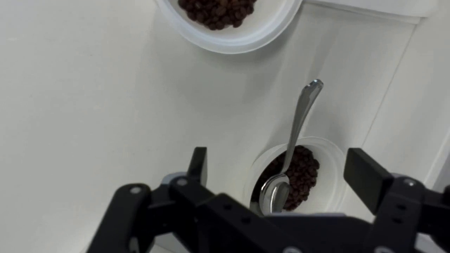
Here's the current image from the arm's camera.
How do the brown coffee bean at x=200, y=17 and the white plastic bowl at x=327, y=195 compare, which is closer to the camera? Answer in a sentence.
It's the brown coffee bean.
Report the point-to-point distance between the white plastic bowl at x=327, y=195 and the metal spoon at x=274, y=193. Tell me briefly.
Roughly 11.7 cm.
